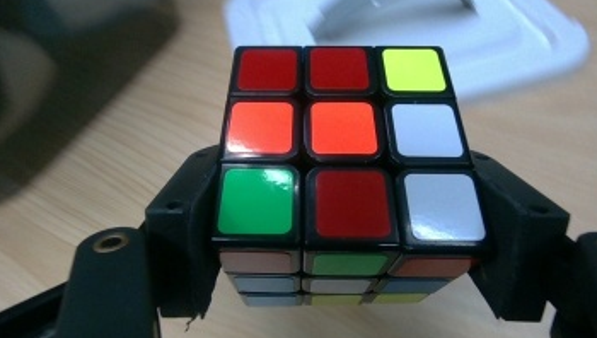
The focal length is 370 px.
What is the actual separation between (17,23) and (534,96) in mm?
308

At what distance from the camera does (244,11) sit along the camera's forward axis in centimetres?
28.8

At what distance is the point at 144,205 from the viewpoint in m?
0.213

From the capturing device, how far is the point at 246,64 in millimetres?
96

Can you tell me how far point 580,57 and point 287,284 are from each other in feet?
0.892

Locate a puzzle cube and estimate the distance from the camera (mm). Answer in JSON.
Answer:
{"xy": [348, 174], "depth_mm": 80}

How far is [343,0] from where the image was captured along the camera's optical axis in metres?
0.246

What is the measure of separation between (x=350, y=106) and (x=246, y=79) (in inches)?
1.08

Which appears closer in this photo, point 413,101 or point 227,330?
point 413,101

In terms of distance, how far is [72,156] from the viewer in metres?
0.235

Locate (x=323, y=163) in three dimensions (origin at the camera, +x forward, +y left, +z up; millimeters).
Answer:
(82, -5, 1)

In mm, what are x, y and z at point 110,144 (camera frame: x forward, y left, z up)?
(239, 122, 16)

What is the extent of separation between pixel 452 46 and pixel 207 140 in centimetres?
18.7

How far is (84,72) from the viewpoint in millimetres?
278

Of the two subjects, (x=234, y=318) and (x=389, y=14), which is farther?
(x=389, y=14)

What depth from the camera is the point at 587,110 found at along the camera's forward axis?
228mm

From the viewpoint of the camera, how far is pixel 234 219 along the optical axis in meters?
0.076

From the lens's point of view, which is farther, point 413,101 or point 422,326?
point 422,326
